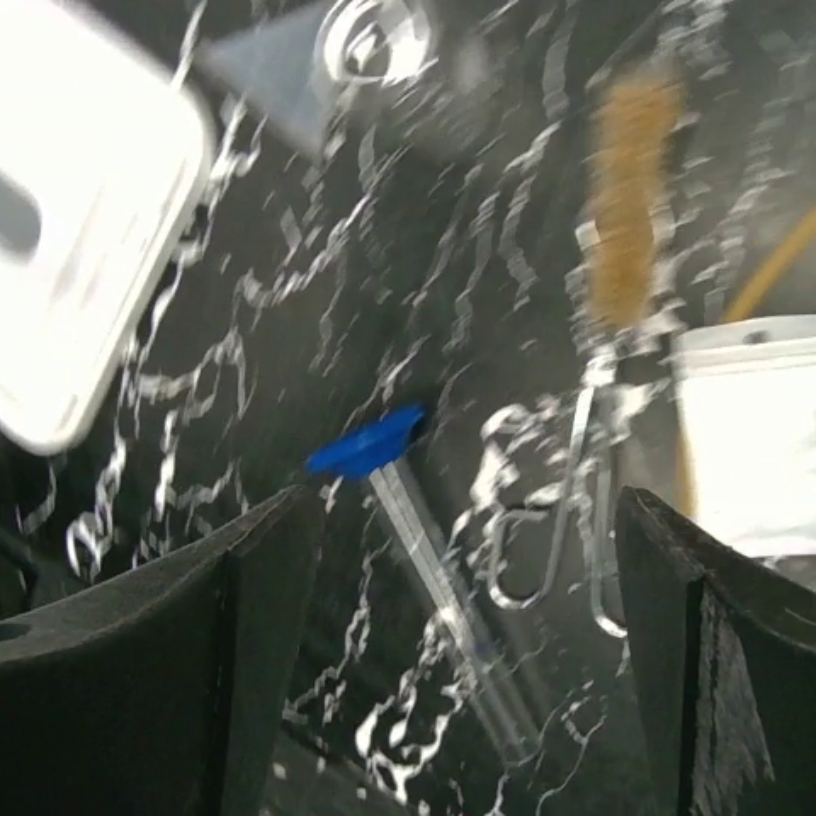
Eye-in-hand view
1. Give the distance from the end effector fingertips to the metal scissors at (575, 463).
A: 6.9 in B: 3.2 in C: 1.5 in
A: 6.9 in
